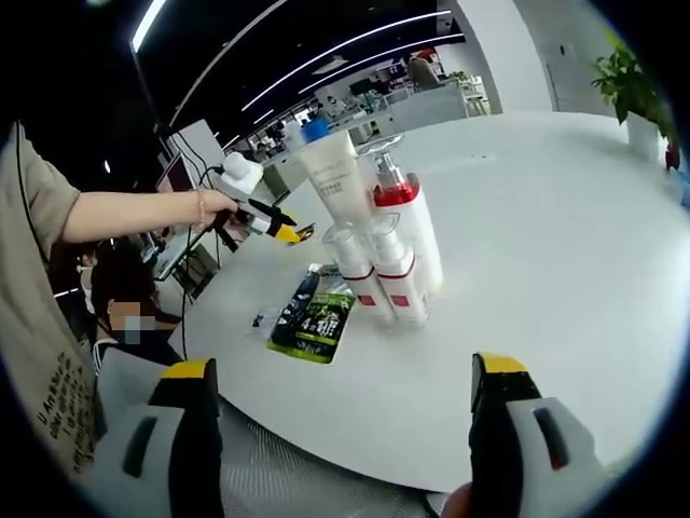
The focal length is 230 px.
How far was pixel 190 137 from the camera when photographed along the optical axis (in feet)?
10.061

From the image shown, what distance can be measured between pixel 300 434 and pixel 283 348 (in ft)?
0.397

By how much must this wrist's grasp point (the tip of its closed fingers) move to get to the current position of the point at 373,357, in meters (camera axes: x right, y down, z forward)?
(0.018, 0.044, 0.082)

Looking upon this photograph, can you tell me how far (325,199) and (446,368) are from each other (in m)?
0.193

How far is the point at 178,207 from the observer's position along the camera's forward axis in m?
0.297

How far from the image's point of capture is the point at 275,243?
550mm

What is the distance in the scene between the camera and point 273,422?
0.189 metres

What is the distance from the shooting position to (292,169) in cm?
281.3

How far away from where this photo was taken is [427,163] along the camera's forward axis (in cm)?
52.2

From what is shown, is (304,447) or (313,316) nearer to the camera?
(304,447)

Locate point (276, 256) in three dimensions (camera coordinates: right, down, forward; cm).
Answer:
(-14.9, -0.3, 48.9)

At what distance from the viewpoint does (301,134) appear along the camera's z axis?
2.621 metres

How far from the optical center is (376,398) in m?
0.174

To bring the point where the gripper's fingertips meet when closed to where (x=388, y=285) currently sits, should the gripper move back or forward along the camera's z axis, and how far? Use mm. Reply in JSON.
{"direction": "forward", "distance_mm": 52}

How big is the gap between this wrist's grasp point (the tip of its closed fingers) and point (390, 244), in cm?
7.5

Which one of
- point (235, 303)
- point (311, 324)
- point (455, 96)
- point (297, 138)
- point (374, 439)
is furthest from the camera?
point (297, 138)

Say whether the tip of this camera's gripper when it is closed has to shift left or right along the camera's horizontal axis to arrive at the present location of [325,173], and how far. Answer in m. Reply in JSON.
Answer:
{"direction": "left", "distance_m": 0.028}

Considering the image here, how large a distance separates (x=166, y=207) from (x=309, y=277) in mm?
273

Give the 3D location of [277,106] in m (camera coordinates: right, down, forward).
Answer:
(-1.506, -3.453, 4.188)

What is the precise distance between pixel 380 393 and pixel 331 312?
0.125 metres

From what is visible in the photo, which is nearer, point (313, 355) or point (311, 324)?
point (313, 355)

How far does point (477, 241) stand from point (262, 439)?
35.2 centimetres

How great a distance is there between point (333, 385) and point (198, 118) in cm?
497.3

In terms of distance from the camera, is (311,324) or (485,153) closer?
(311,324)

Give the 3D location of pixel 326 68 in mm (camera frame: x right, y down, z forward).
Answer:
(-373, -4026, 3579)

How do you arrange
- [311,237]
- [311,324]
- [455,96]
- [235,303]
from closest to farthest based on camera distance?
[311,324] → [235,303] → [311,237] → [455,96]

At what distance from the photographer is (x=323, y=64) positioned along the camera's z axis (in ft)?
11.332
